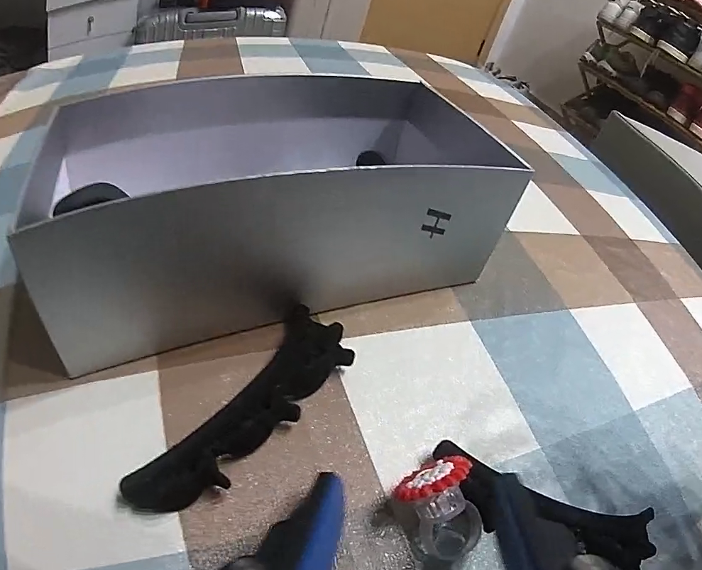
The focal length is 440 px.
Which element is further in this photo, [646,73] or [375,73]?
[646,73]

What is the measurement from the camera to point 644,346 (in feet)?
0.653

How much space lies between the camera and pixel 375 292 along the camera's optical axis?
0.579ft

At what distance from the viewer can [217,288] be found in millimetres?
137

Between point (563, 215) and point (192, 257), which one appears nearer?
point (192, 257)

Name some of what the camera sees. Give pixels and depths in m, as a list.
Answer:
- checked tablecloth (558,347): 0.184 m
- open silver box (247,233): 0.127 m

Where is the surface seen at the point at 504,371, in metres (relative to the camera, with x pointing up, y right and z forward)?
(-0.034, 0.062, 0.167)

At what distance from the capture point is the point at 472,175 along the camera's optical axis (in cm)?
14.9

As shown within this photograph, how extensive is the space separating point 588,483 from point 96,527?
17.1cm

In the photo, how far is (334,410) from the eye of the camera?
141 mm

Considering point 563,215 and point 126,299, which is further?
point 563,215

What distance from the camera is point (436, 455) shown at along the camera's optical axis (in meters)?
0.132

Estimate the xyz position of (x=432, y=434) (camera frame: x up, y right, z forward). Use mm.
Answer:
(-51, 27, 140)

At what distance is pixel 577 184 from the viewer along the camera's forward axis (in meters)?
0.332

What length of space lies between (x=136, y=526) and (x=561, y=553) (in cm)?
11.2

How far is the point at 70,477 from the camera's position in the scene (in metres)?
0.107

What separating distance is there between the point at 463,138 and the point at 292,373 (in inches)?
5.23

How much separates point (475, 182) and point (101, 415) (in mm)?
152
